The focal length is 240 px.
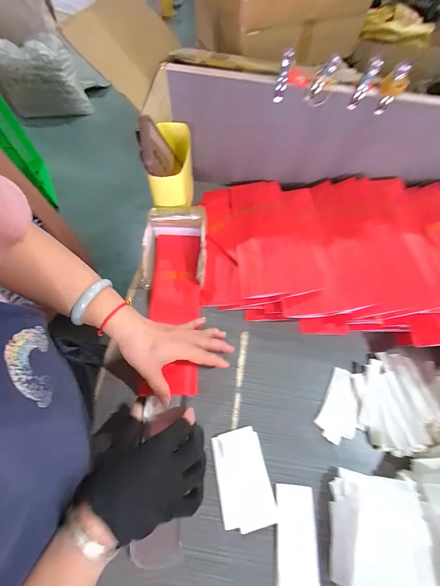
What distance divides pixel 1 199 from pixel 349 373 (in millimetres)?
476

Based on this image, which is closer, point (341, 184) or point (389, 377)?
point (389, 377)

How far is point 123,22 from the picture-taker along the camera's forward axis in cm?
62.2

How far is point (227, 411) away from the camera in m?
0.35

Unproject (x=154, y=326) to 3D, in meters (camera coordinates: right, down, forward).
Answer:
(-0.088, 0.045, 0.330)

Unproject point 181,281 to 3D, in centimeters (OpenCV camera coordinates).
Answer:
(-6.6, -1.9, 42.0)

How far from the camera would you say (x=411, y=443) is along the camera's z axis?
31.8 centimetres

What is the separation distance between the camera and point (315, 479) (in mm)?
314

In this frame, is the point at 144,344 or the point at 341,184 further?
the point at 341,184

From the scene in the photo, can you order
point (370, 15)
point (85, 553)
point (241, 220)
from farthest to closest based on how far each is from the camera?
point (370, 15)
point (241, 220)
point (85, 553)

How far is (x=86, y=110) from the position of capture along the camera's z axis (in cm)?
181.6

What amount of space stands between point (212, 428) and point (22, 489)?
21.8cm

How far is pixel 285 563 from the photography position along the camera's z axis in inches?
10.91

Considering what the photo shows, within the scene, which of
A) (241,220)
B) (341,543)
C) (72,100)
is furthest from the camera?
(72,100)

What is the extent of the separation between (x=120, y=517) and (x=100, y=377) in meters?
0.17

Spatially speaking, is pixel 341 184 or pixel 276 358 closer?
pixel 276 358

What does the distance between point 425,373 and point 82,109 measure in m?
2.46

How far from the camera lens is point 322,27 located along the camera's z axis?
65.9 centimetres

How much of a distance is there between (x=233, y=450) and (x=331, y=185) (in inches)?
19.72

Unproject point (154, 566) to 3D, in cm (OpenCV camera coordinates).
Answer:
(-7.3, 30.6, 27.4)

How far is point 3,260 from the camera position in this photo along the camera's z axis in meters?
0.25

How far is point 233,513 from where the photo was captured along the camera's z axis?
0.972ft

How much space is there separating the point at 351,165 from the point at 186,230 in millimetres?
342
